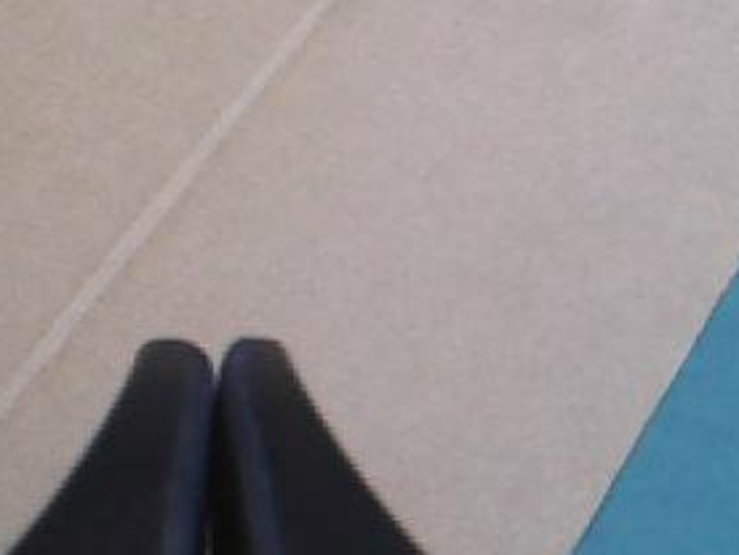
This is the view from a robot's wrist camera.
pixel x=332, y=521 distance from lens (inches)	3.6
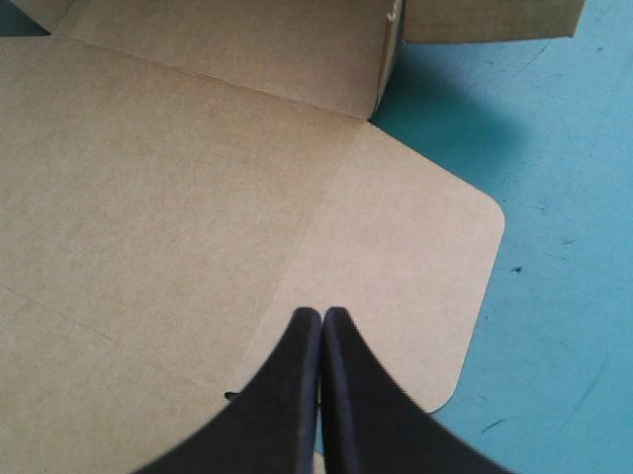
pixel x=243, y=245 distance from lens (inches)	10.9
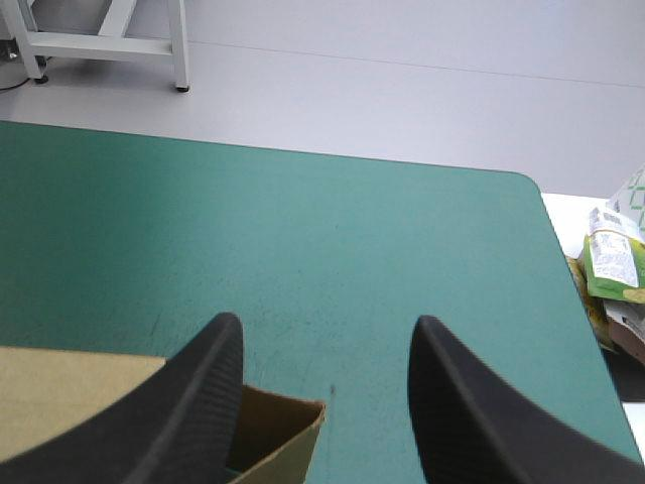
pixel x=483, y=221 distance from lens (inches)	27.0
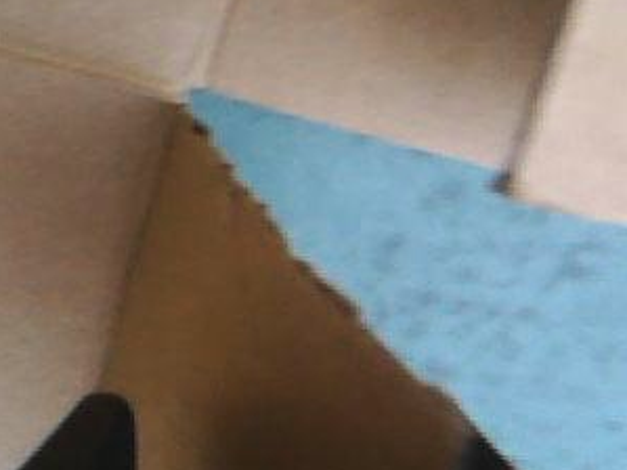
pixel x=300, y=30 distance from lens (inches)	6.2
